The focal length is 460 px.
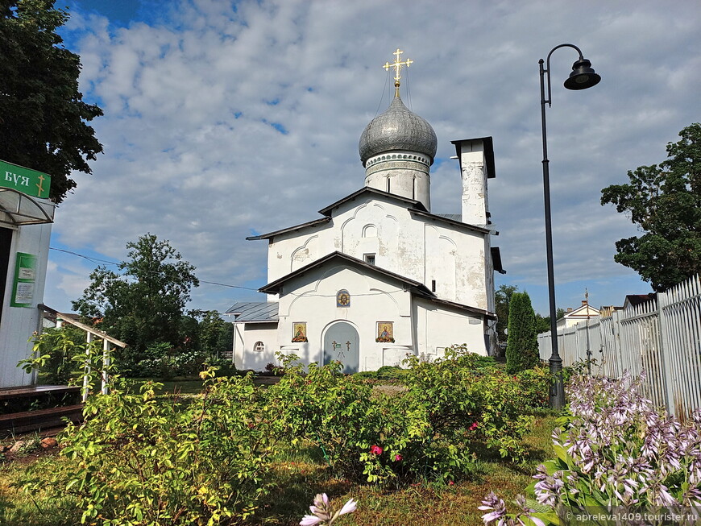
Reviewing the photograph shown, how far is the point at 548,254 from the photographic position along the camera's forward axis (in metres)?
9.32

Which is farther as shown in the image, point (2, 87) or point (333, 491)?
point (2, 87)

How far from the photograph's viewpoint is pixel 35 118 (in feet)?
36.8

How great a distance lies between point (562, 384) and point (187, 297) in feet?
50.7

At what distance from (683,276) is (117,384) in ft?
85.7

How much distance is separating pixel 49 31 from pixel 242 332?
14.7 meters

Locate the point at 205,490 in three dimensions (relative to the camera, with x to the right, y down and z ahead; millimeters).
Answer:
(-925, 1454, 2963)

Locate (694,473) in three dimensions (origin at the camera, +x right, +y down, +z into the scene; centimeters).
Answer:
(163, 100, 220)

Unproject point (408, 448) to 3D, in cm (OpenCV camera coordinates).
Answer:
(60, 189, 473)

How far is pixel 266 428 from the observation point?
384 centimetres

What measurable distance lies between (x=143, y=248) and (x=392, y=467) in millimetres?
16955

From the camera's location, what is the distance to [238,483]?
340cm

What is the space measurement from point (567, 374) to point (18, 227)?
34.9ft

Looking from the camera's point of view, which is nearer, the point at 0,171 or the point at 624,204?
the point at 0,171

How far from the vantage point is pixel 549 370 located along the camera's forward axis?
10.1 m

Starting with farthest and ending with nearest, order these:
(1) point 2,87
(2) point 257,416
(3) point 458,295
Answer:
(3) point 458,295
(1) point 2,87
(2) point 257,416

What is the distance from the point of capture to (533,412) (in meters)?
8.90

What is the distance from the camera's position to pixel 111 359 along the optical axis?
140 inches

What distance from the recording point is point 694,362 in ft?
19.5

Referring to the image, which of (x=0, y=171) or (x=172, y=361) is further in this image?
(x=172, y=361)

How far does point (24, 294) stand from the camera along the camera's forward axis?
796 cm

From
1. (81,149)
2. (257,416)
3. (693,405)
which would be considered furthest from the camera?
(81,149)

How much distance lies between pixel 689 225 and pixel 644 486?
2668 cm
